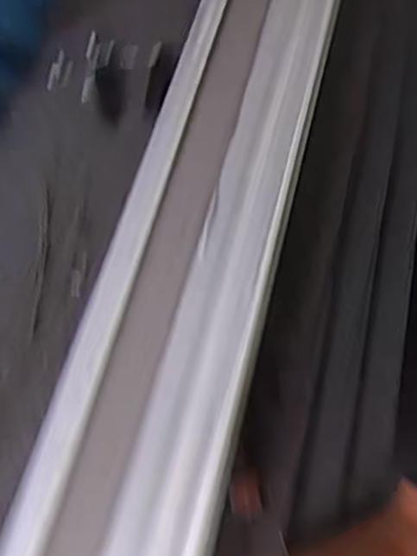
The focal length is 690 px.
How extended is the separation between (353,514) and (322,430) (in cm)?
6.0

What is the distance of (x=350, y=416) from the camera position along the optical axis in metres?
0.437

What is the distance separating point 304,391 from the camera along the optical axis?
18.79 inches

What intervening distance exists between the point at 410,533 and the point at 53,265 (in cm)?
34.8

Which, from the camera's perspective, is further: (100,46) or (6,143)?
(100,46)

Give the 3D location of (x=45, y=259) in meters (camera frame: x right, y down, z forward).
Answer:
(-0.132, -0.014, 0.573)

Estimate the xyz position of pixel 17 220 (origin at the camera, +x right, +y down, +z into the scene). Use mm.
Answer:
(-156, -47, 585)

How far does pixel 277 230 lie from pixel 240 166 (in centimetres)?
6.7

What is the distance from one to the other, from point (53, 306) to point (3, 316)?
0.125 ft

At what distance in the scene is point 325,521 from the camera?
422mm

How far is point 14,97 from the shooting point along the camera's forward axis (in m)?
0.670

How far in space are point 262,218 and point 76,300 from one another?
16.3 cm

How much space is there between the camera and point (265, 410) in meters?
0.477

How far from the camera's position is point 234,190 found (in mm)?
573

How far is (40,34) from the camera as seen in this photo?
0.686m

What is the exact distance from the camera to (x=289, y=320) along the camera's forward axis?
52.3 cm

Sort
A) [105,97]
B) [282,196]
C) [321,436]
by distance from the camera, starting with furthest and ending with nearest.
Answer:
1. [105,97]
2. [282,196]
3. [321,436]

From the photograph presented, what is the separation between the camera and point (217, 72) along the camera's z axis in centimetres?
68.7

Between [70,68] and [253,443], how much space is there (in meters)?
0.414

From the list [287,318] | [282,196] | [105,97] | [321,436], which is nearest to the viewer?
[321,436]

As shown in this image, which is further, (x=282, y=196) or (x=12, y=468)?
(x=282, y=196)

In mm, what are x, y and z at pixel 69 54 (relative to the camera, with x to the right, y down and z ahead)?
(-134, -216, 693)
